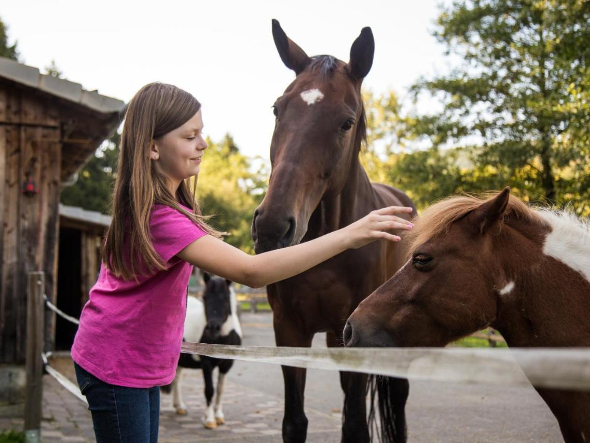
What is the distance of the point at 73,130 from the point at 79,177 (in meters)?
30.0

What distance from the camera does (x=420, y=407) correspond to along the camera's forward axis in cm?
733

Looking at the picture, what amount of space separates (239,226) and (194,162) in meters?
37.6

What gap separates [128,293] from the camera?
2089 mm

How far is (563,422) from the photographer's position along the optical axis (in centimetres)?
209

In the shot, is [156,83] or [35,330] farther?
[35,330]

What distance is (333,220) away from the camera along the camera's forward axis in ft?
11.6

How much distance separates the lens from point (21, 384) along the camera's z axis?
279 inches

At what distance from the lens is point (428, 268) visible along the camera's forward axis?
2191mm

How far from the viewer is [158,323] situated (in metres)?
2.09

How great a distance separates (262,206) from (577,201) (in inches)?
496

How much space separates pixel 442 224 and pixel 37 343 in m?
4.26

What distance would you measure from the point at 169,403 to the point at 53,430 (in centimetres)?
231

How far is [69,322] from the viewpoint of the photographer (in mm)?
14909

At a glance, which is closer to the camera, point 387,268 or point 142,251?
point 142,251

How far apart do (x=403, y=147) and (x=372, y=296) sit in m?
30.8

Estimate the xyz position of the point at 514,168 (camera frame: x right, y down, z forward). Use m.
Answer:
(6.41, -1.56, 17.68)

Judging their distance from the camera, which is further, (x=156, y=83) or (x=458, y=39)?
(x=458, y=39)

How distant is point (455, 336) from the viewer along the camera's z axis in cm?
225

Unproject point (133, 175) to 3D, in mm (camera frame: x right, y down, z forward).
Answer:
(-558, -158, 2060)

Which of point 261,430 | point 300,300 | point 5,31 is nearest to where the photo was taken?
point 300,300

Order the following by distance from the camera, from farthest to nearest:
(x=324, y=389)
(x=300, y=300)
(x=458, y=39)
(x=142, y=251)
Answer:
(x=458, y=39), (x=324, y=389), (x=300, y=300), (x=142, y=251)

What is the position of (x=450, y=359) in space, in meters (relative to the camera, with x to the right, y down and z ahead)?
(0.35, 0.31, 1.36)
